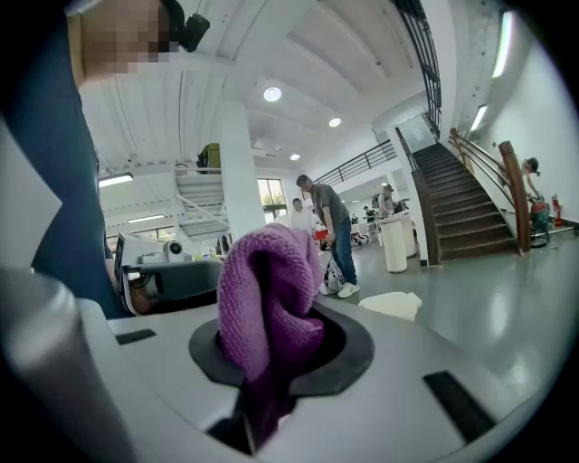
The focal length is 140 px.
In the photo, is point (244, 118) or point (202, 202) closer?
point (244, 118)

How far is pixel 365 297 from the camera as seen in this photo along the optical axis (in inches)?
50.79

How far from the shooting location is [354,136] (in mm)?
5525

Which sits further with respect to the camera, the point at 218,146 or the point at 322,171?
the point at 322,171

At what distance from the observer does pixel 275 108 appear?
406.7 centimetres

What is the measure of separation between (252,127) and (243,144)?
5097mm

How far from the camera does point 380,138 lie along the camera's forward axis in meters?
5.278

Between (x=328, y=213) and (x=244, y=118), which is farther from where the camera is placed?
(x=328, y=213)

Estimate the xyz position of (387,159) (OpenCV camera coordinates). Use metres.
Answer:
(4.086, -2.830, 4.522)

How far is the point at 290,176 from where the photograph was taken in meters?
8.064

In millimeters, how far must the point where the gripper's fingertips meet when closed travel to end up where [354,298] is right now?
1627

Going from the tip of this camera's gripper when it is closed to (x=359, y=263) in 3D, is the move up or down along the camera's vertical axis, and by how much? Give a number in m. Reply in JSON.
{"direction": "down", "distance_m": 0.626}

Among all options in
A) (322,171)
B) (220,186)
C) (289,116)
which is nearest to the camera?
(220,186)

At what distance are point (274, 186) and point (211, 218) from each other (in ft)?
23.815

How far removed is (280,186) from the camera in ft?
26.560

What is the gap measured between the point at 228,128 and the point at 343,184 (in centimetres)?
633.9

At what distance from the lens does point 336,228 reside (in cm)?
159.7

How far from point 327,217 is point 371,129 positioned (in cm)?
664.7

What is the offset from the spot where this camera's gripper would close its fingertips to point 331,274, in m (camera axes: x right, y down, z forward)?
(0.559, 0.526, 1.529)

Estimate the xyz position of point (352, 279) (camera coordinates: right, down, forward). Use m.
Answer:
(0.778, 0.619, 1.505)

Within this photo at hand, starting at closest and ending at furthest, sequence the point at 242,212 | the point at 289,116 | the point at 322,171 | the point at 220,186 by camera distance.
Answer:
the point at 242,212 → the point at 220,186 → the point at 289,116 → the point at 322,171

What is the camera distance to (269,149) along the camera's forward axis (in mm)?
5966

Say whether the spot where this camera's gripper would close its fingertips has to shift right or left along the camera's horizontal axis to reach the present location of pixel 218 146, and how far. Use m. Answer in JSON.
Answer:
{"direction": "left", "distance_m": 0.653}

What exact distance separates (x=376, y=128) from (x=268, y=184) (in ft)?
21.704

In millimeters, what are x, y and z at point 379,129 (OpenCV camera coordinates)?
(4602, -4971, 5211)

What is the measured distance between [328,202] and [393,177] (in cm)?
484.5

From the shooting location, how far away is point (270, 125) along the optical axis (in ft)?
15.806
